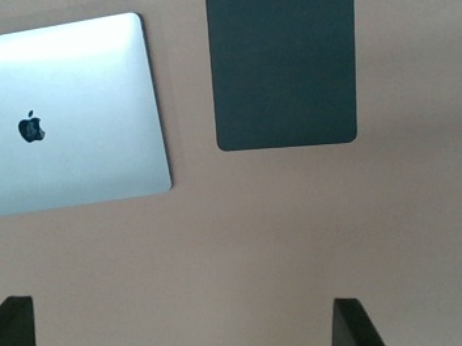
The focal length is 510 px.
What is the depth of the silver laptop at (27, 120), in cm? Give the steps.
Real size: about 21.2 cm
Edges: (12, 33), (43, 208)
Size in pixels = sqrt((43 - 12)^2 + (208 - 33)^2) = 178 px
Depth = focal length * real size / size in pixels = 510 * 21.2 / 178 = 60.7 cm
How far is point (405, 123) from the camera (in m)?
0.59
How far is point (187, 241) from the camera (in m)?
0.64
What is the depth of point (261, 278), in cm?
64.4
